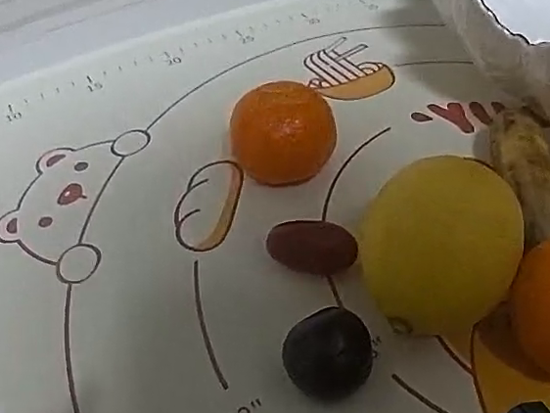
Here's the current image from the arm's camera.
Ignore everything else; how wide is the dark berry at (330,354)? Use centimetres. Around 2.8 cm, I'd say.
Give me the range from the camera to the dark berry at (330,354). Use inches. That's 7.0 in.
